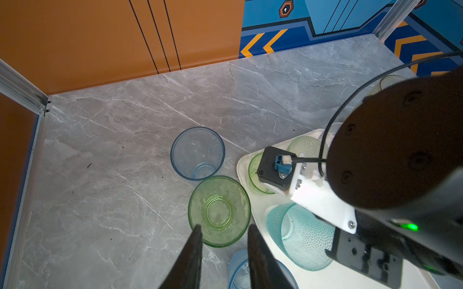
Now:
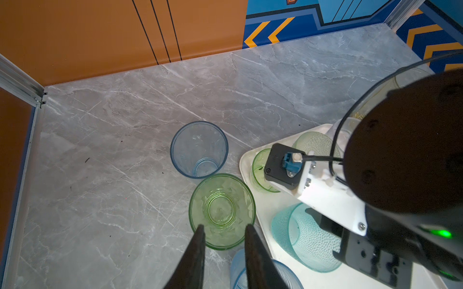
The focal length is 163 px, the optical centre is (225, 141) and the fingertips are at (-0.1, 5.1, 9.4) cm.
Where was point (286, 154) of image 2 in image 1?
[277, 156]
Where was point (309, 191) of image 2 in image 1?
[300, 191]
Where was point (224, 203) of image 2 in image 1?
[222, 206]
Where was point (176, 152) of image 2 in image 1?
[176, 157]
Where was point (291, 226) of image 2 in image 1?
[284, 225]
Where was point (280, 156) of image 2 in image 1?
[272, 159]
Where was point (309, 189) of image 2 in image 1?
[300, 190]
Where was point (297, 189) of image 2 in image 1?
[289, 189]
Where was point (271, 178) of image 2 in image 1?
[264, 180]
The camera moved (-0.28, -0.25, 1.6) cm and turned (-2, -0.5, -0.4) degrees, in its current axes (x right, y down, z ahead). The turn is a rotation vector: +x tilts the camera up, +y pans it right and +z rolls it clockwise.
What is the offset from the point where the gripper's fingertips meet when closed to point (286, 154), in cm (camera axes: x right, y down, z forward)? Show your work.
Match in image 1: (277, 156)
Lens distortion: small
Corrected for the turn = (277, 156) rotated by (2, 0.5, 0.4) degrees = (278, 151)
Disparity in x = 278 - 286 = -8 px, too small to triangulate
Depth ≈ 15.4 cm
Right of the camera = (x - centre x) * depth / focal length = (286 - 225) * 15.4 / 163 = 5.8 cm
Down from the camera = (y - centre y) * depth / focal length = (154 - 141) * 15.4 / 163 = 1.2 cm
Offset = (right, down, depth) - fingertips = (5.8, 1.2, 15.4) - (-0.1, 5.1, 9.4) = (5.9, -3.9, 6.0) cm
Between the fingers? no
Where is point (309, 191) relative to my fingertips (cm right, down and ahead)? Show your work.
Match in image 1: (300, 191)
Lens distortion: small
Corrected for the turn = (300, 191) rotated by (2, 0.5, 0.4) degrees = (301, 186)
Disparity in x = 301 - 309 = -8 px, too small to triangulate
Depth ≈ 13.9 cm
Right of the camera ≈ 7.2 cm
Down from the camera ≈ 4.0 cm
Offset = (right, down, depth) - fingertips = (7.2, 4.0, 13.9) - (-0.1, 5.1, 9.4) = (7.3, -1.1, 4.5) cm
Between the fingers? no
